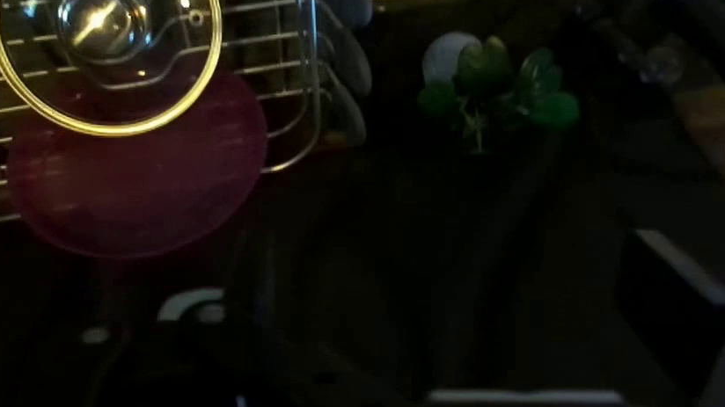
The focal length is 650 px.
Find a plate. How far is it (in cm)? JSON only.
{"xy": [142, 189], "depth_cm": 47.6}
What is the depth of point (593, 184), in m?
0.559
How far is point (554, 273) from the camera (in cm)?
51.1
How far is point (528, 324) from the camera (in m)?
0.488
